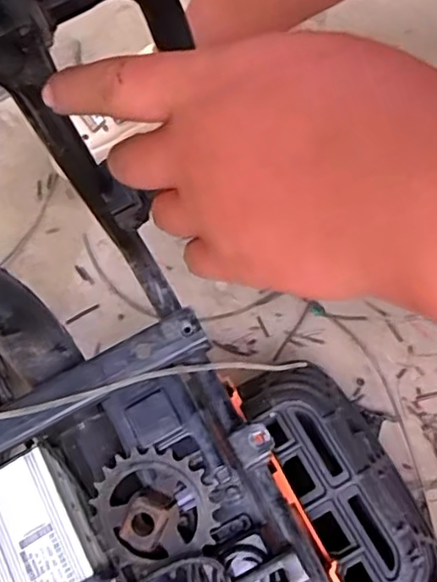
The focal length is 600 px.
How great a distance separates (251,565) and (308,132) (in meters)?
0.303

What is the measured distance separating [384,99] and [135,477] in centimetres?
31.4

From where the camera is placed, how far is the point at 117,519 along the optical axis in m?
0.400

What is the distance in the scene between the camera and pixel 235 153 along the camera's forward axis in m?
0.191

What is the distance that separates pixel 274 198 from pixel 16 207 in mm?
674

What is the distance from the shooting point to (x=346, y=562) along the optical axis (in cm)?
43.8

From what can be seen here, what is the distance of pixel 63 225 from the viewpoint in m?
0.774

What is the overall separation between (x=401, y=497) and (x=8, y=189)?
2.003ft

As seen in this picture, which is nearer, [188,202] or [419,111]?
[419,111]

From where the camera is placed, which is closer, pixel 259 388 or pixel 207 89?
pixel 207 89

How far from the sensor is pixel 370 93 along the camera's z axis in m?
0.169

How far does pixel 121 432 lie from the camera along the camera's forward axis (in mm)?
409

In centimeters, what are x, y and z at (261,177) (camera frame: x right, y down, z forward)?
(1.3, -3.4, 18.6)

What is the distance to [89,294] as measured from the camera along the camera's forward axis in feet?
2.432

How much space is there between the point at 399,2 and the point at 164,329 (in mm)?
673

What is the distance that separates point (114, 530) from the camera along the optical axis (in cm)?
39.9

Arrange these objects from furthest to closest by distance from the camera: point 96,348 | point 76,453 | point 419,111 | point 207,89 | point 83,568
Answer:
point 96,348 > point 76,453 > point 83,568 > point 207,89 > point 419,111

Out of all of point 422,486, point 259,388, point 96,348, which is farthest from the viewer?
point 96,348

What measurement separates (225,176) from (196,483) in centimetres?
25.3

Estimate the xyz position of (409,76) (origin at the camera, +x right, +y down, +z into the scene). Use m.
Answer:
(0.053, -0.060, 0.169)

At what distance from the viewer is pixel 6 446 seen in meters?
0.415

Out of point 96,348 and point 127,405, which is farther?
point 96,348

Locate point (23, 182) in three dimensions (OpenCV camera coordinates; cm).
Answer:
(-25.3, -13.9, 79.9)
